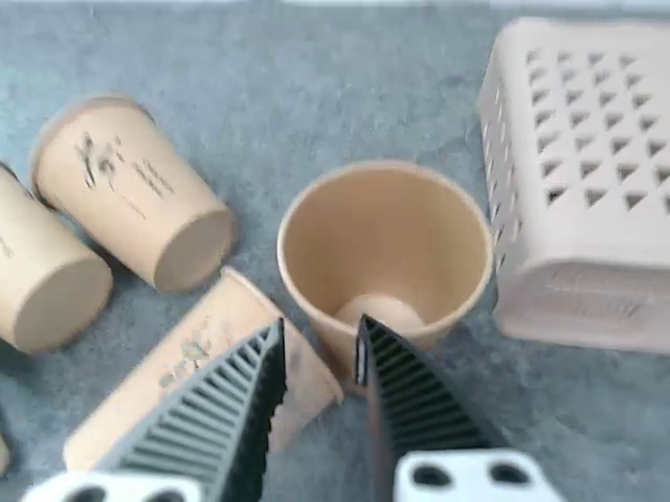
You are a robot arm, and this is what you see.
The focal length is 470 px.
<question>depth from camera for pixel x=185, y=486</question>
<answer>About 2.8 in.</answer>
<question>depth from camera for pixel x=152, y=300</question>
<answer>About 9.0 in.</answer>
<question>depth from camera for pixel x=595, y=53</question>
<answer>About 9.4 in.</answer>
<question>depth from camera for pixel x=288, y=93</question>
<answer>About 12.5 in.</answer>
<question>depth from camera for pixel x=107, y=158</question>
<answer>About 8.1 in.</answer>
